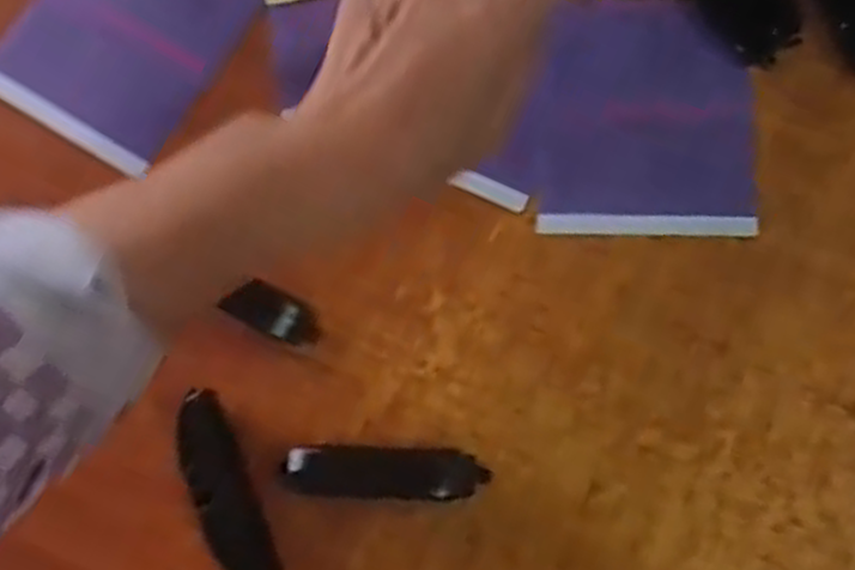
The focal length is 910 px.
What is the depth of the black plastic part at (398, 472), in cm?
36.5
